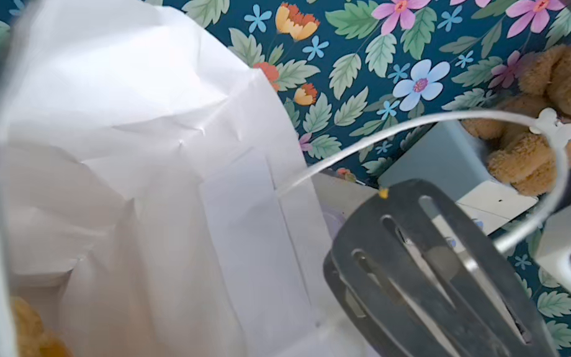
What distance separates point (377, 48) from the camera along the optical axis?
604 mm

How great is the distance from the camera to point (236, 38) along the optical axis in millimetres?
534

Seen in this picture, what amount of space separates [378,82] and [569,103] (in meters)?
0.26

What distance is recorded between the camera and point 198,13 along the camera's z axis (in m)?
0.50

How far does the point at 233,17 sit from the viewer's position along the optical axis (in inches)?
20.23

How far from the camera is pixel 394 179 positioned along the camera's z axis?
29.96 inches

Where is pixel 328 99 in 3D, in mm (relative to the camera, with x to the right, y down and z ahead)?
(60, -108, 643)

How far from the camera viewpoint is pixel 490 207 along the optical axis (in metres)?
0.71

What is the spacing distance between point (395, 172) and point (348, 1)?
0.32 metres

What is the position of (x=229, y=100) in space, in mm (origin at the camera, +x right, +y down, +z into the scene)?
(-27, -33, 197)

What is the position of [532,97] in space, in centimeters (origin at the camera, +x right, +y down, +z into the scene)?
(36.7, -11.0, 67.5)

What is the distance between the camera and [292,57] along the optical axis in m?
0.58

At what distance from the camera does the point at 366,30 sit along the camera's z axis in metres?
0.58

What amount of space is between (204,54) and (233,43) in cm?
37.2

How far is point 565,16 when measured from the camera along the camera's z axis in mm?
662

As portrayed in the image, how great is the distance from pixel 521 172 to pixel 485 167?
0.162 ft
